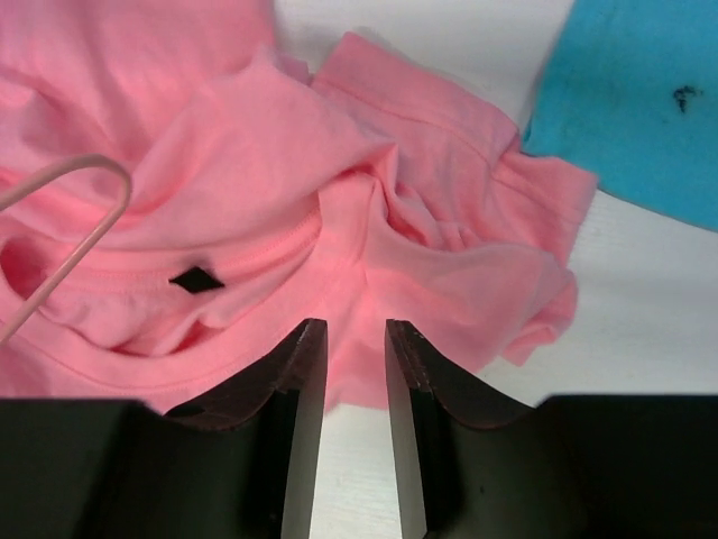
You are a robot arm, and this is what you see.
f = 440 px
Which one is more distant from the lens: point (606, 321) or the t-shirt @ (224, 124)?

point (606, 321)

closer one? point (390, 168) / point (251, 463)

point (251, 463)

How far apart, point to point, are point (606, 321) and point (251, 463) in cm?

22.3 cm

So how far away from us is the collar @ (263, 238) in this picture in cm?

20.8 cm

